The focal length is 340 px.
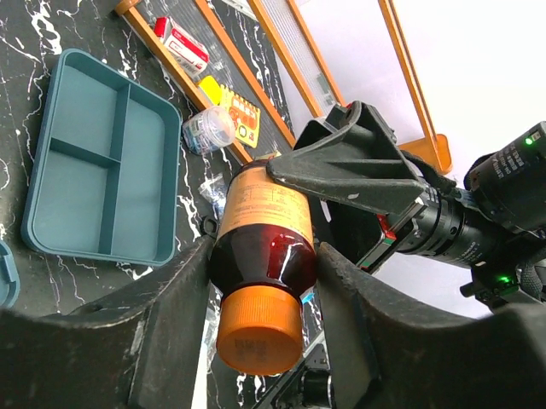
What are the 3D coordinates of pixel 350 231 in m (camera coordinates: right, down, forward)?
(0.054, 0.016, 0.219)

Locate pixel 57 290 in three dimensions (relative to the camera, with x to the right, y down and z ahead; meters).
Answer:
(-0.194, 0.078, 0.307)

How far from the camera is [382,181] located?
0.555 feet

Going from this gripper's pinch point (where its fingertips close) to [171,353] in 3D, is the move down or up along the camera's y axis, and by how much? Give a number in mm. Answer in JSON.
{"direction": "down", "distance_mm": 22}

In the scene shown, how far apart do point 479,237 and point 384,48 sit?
62.3 cm

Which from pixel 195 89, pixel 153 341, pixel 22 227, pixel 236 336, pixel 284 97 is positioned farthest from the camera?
pixel 284 97

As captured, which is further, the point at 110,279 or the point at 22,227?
the point at 110,279

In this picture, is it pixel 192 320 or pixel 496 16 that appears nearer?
pixel 192 320

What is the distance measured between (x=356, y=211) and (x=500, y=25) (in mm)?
654

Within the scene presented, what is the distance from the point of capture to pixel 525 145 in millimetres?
202

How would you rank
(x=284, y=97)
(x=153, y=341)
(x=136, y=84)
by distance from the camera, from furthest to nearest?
(x=284, y=97) > (x=136, y=84) > (x=153, y=341)

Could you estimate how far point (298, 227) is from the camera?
136 millimetres

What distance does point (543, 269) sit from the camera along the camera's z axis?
24.3 cm

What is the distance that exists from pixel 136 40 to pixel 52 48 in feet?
0.42

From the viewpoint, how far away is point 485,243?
24.4 centimetres

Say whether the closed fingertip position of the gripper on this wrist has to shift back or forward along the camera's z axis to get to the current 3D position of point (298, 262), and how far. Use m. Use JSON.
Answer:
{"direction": "back", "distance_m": 0.025}

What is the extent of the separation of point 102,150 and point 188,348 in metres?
0.33

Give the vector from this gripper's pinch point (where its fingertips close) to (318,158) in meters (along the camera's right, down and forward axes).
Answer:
(0.030, -0.045, 0.032)

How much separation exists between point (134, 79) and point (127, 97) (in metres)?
0.06

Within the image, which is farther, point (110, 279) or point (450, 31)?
point (450, 31)

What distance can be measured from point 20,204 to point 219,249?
26.3 centimetres

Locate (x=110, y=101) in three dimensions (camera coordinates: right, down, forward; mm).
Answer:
(-185, -124, 394)

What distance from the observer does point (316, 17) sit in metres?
0.80

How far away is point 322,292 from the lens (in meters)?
0.14

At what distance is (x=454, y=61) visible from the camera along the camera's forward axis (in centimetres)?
66.8

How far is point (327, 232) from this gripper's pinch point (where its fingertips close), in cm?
9.4

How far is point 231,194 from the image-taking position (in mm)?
159
